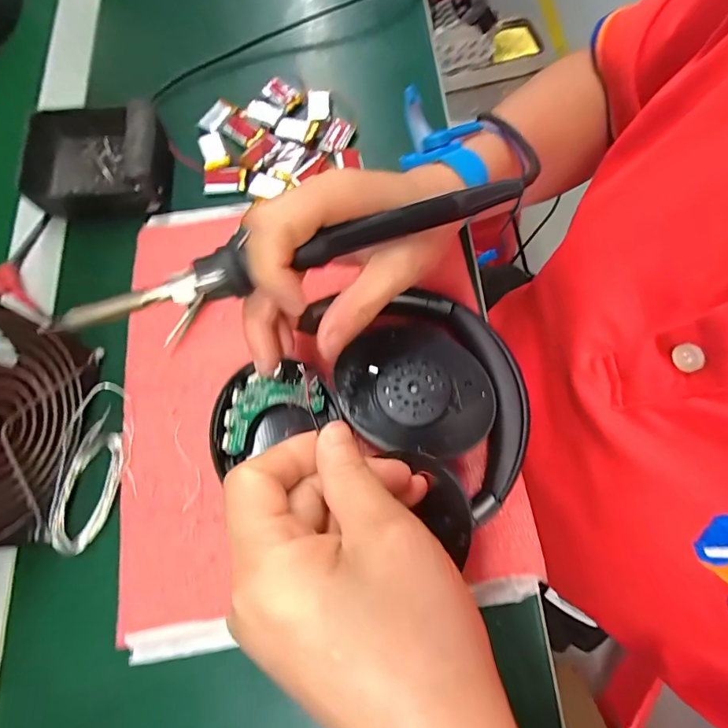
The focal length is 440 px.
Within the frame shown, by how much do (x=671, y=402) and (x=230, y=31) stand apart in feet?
4.09

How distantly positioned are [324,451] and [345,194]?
10.6 cm

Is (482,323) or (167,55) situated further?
(167,55)

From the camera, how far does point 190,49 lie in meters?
1.05

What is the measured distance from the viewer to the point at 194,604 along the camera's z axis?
0.24 metres

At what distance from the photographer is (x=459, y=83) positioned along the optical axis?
564mm

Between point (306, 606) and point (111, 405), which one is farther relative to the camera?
point (111, 405)

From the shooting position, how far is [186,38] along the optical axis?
3.349ft

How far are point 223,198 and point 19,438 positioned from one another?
208 millimetres

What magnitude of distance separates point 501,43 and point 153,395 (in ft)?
1.97

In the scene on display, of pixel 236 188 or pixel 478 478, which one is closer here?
pixel 478 478

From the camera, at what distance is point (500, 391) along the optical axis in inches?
9.65

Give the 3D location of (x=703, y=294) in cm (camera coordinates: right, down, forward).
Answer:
(13.8, -2.8, 17.4)

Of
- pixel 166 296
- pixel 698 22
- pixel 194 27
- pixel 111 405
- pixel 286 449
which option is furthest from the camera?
pixel 194 27

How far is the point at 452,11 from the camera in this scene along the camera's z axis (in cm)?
52.7

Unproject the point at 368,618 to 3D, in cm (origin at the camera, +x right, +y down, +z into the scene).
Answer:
(0.1, 6.8, 11.7)

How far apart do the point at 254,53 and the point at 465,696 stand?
0.47 meters

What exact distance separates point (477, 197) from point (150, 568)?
0.26 metres

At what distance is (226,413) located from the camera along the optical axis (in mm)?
256

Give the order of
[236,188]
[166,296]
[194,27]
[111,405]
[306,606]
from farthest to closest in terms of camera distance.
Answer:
[194,27]
[236,188]
[111,405]
[166,296]
[306,606]

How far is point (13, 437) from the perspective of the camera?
23.7 centimetres

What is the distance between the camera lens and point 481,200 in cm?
19.7

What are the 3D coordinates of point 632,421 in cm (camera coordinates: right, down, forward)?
(12.6, 2.7, 20.3)
